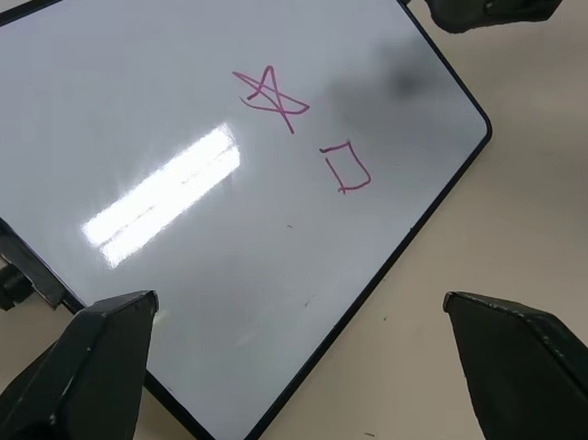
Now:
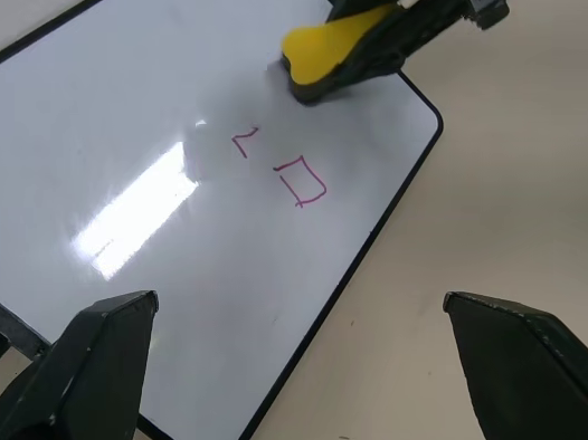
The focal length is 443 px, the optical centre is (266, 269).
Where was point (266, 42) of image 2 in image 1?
[325, 21]
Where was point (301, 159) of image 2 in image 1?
[348, 144]
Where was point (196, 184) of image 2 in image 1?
[240, 159]
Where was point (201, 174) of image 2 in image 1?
[247, 147]
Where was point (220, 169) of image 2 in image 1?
[266, 144]
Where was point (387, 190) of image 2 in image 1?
[432, 187]
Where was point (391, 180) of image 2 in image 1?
[437, 177]
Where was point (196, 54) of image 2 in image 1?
[253, 24]
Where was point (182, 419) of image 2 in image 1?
[203, 396]
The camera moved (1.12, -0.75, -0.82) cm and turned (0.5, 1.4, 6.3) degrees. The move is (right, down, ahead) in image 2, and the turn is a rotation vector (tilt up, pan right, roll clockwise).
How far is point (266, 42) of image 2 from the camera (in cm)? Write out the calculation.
In image 1: (325, 21)
Lens distortion: small
Corrected for the turn = (325, 21) rotated by (-0.5, -1.4, -6.3) degrees = (287, 22)
Disparity in x = 287 - 266 = 21 px
Pixels from centre = 287 - 266 = 21 px
Depth = (focal length * move right - pixels from centre * move ahead) / disparity = (443 * 1.12 - 21 * (-0.82)) / 21 = (496.16 - (-17.22)) / 21 = 513.38 / 21 = 24.4 cm
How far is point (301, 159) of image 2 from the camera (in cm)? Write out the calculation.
In image 1: (348, 144)
Lens distortion: small
Corrected for the turn = (348, 144) rotated by (-0.5, -1.4, -6.3) degrees = (323, 141)
Disparity in x = 323 - 301 = 22 px
Pixels from centre = 323 - 266 = 57 px
Depth = (focal length * move right - pixels from centre * move ahead) / disparity = (443 * 1.12 - 57 * (-0.82)) / 22 = (496.16 - (-46.74)) / 22 = 542.9 / 22 = 24.7 cm
